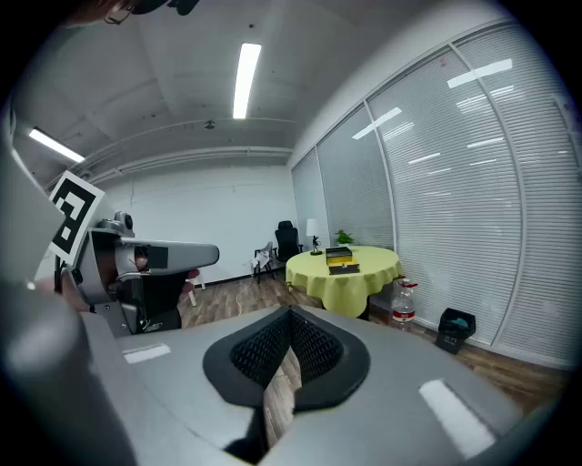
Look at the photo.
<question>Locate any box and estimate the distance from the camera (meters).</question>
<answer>x=340, y=258, 1.0 m</answer>
